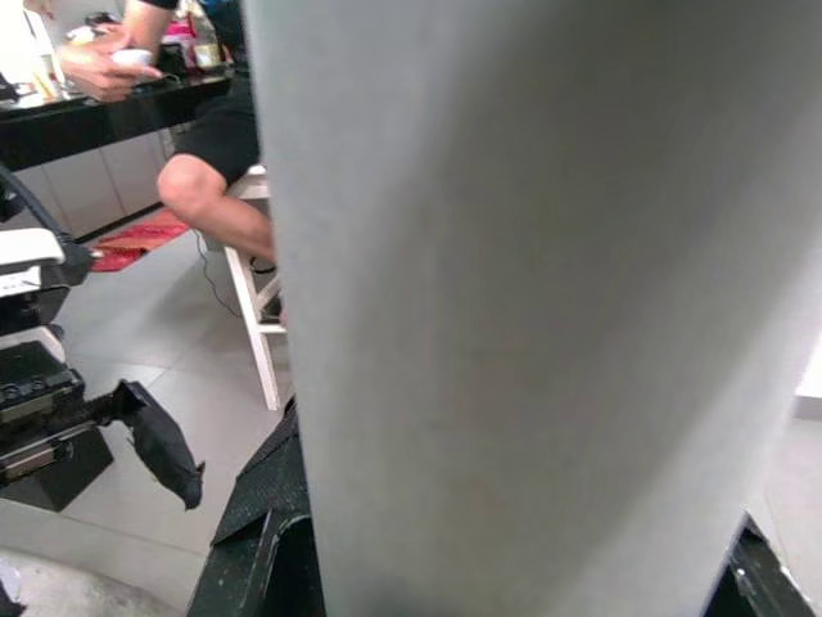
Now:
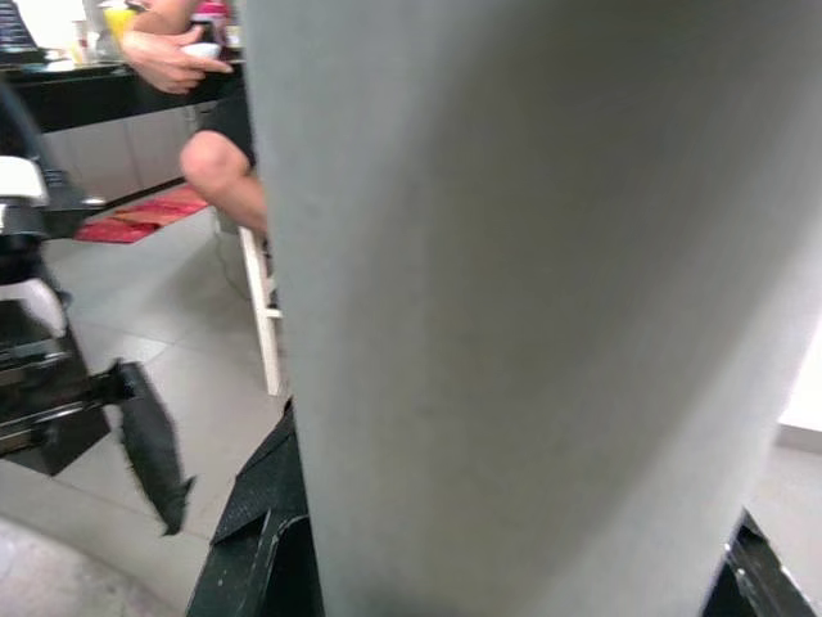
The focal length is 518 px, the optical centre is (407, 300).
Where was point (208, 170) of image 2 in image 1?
[186, 192]
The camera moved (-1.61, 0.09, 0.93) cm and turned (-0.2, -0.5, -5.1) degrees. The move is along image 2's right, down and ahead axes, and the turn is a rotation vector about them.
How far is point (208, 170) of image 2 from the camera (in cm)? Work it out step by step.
Match in image 1: (186, 192)
Lens distortion: small
Corrected for the turn = (186, 192) rotated by (0.2, 0.5, 5.1) degrees = (202, 172)
Shift in x = 202 - 208 = -6 px, too small to triangulate
Depth by eye ≈ 101.8 cm
